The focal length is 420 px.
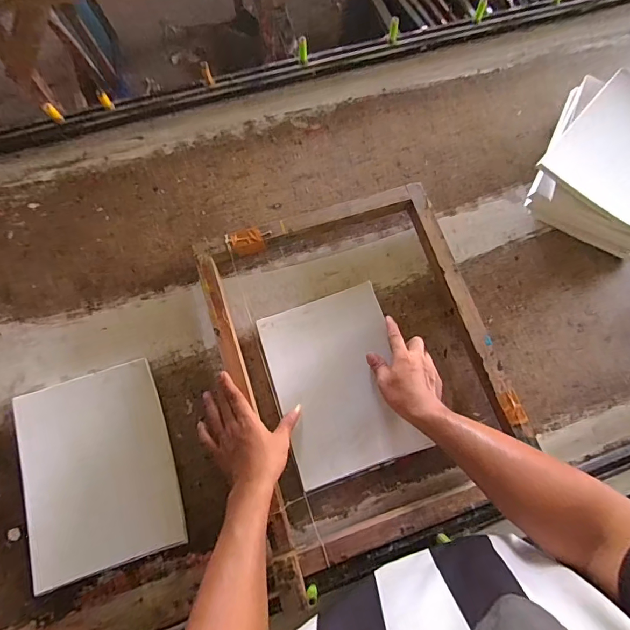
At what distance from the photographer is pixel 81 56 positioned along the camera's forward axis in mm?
1493

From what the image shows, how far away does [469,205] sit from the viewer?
0.738 m

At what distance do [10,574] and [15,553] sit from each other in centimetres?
2.5

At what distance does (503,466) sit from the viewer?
0.457 metres

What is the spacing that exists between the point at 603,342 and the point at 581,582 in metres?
0.435

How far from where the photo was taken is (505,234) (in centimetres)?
72.3

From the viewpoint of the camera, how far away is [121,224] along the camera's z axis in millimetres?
734

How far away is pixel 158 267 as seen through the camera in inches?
28.33

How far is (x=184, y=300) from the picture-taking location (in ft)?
2.319

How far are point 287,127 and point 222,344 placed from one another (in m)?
0.431

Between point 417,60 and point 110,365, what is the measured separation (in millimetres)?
805

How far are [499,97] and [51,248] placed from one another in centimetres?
87.0

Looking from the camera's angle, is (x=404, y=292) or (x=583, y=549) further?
(x=404, y=292)

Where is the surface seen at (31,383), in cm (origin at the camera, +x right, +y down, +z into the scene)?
(-43.4, 10.3, 66.9)

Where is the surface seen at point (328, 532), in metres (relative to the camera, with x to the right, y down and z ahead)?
(0.020, 0.306, 0.604)

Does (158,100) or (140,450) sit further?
(158,100)

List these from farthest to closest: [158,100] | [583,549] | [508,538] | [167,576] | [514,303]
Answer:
[158,100] → [514,303] → [167,576] → [508,538] → [583,549]

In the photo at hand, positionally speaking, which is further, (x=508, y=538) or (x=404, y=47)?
(x=404, y=47)

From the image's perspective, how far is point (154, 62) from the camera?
1.738 m

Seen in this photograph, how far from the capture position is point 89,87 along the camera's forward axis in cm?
159.8

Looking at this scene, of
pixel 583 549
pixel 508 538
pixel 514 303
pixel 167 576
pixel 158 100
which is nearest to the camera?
pixel 583 549

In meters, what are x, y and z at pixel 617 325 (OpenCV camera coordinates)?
(0.501, 0.015, 0.669)

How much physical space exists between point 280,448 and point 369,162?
1.715 ft
